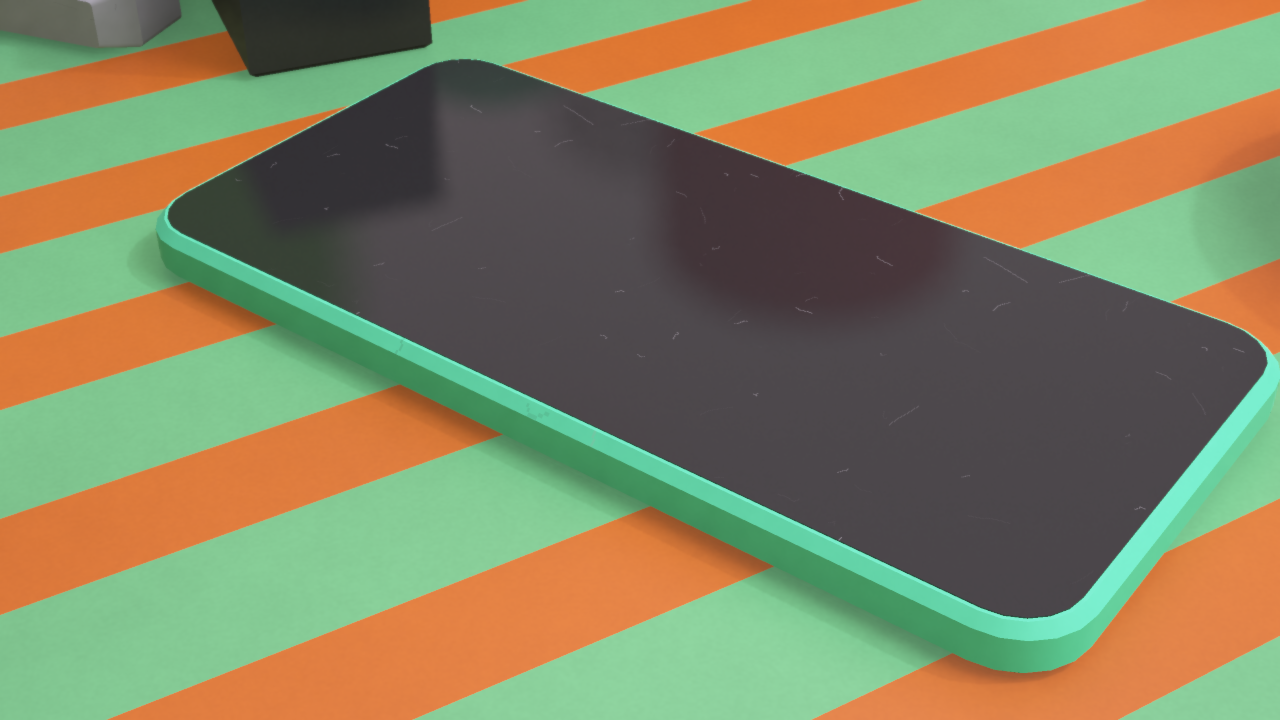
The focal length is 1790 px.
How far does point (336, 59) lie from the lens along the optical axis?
0.330m

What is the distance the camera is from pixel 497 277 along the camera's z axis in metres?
0.257

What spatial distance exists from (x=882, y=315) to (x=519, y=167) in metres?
0.067

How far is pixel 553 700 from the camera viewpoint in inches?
7.92

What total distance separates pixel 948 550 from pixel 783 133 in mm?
118

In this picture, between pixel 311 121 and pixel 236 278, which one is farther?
pixel 311 121

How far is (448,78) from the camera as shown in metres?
0.309

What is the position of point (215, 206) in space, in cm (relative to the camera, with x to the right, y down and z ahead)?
(-6.5, -2.3, 27.4)

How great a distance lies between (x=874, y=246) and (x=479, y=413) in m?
0.066

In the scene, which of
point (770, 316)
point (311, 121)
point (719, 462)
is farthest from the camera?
point (311, 121)

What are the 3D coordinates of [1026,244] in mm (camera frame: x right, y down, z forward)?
(60, -18, 280)

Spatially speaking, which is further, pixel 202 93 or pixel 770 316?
pixel 202 93

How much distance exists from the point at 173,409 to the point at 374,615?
0.052 m

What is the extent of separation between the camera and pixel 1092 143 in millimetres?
306

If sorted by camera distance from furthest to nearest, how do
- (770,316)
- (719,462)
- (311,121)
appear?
(311,121) → (770,316) → (719,462)

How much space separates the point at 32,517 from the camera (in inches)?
8.94

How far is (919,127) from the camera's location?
0.311 m

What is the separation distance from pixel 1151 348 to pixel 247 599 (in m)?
0.123

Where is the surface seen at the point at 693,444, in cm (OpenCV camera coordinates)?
(0.7, 1.1, 22.6)

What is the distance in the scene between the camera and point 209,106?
1.043ft

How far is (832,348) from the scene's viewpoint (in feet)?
0.796

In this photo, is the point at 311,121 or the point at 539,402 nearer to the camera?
the point at 539,402

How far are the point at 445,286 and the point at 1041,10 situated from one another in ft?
0.504
